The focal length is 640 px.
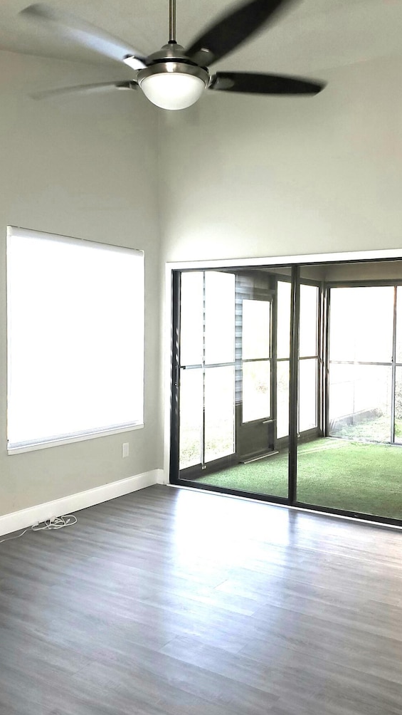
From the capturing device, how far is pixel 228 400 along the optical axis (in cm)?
527

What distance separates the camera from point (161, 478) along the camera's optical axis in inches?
221

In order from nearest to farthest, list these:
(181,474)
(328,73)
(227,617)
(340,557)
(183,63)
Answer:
(183,63) < (227,617) < (340,557) < (328,73) < (181,474)

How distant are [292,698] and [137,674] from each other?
63cm

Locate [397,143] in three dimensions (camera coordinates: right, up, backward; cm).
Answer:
(133, 145, -434)

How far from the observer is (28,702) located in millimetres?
2404

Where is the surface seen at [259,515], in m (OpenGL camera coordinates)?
(0.43, -1.16, -4.70)

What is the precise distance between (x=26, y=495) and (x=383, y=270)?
292cm

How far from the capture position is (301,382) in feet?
16.0

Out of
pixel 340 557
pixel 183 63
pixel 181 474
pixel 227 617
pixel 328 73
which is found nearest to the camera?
pixel 183 63

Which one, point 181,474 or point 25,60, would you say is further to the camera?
point 181,474

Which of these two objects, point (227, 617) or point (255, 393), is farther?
point (255, 393)

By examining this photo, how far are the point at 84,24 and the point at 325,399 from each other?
312cm

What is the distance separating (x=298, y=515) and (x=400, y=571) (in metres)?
1.15

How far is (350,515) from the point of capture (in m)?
4.65

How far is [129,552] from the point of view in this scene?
3.94 metres

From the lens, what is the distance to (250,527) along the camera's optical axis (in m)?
4.43

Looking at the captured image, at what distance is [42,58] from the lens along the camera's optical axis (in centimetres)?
435

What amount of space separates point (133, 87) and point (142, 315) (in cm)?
272

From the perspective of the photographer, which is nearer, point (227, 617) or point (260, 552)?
point (227, 617)

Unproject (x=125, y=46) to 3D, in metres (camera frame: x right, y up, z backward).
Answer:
(-0.31, 1.26, -2.60)

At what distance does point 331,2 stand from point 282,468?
3.16 m

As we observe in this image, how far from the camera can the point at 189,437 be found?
549cm
